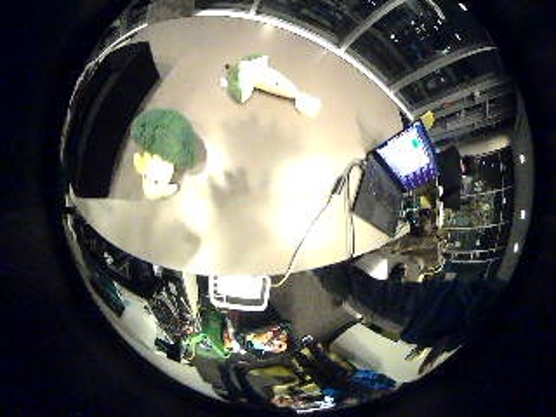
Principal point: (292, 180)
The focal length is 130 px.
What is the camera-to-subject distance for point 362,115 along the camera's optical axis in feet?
1.690

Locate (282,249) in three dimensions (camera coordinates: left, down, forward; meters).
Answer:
(0.032, 0.181, 0.288)

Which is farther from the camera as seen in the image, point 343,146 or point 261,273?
point 343,146

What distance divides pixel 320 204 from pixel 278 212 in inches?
4.78

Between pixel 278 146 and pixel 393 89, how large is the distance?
9.133 feet

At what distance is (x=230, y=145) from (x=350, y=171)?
1.178 ft

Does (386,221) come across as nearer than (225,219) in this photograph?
No

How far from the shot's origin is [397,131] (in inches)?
26.98

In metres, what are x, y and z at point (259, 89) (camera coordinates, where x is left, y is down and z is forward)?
(0.101, -0.241, 0.322)

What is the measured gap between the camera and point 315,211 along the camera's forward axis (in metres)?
0.342

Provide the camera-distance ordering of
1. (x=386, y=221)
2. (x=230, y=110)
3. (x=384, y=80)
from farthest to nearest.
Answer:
(x=384, y=80) → (x=386, y=221) → (x=230, y=110)

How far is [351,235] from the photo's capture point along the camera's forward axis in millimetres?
390

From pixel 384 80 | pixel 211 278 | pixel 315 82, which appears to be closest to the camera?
pixel 315 82

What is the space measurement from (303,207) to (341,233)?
163 millimetres

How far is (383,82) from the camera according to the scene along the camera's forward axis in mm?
1827

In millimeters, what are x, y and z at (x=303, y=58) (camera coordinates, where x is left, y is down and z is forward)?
(-32, -480, 423)

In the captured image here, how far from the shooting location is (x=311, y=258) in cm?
31.7

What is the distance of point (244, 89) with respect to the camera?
279 mm

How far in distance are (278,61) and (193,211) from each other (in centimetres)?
52.0

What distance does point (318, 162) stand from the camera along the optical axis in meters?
0.370

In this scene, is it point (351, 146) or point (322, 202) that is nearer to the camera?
point (322, 202)

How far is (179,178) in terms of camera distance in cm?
21.5

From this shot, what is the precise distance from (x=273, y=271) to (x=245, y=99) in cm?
43.3
